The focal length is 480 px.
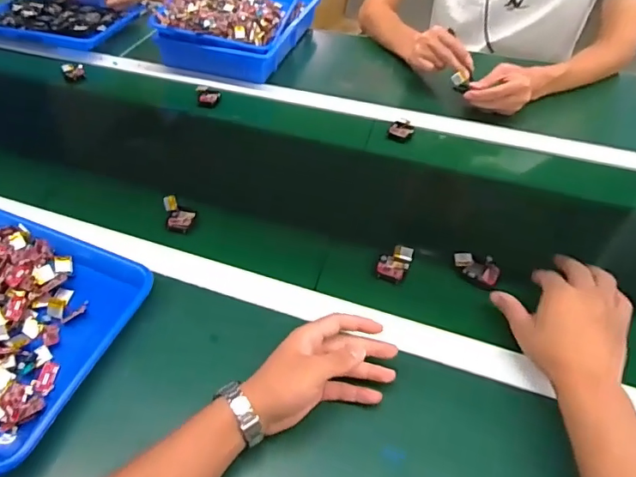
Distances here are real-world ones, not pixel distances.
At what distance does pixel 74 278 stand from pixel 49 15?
2.427 feet

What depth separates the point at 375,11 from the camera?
1009mm

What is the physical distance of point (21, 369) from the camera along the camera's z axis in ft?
1.502

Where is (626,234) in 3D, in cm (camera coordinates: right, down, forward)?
(51.0, -1.0, 90.7)

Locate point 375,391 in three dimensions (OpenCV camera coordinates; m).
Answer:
(0.051, 0.145, 0.484)

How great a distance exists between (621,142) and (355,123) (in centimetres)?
181.0

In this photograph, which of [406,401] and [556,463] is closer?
[556,463]

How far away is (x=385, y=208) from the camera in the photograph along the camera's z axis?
1.308 meters

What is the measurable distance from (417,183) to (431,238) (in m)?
0.154

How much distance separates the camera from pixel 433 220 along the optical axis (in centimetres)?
131.7

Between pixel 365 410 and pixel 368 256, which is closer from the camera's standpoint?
pixel 365 410

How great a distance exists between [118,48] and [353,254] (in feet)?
2.302

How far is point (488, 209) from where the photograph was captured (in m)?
1.280

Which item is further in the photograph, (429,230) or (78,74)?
(429,230)

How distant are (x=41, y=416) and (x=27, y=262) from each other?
0.598 ft

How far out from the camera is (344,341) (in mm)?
485

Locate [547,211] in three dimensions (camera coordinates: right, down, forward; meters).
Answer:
(0.529, -0.068, 1.236)

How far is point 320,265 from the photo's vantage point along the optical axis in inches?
24.30

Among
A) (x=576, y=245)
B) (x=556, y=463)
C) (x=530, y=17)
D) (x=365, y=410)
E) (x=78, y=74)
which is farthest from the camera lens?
(x=576, y=245)

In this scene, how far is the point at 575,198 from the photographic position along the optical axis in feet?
3.933

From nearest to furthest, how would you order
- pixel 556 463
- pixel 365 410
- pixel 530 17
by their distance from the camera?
pixel 556 463 < pixel 365 410 < pixel 530 17

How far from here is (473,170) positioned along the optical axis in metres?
1.235

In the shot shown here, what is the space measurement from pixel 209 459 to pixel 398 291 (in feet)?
0.976
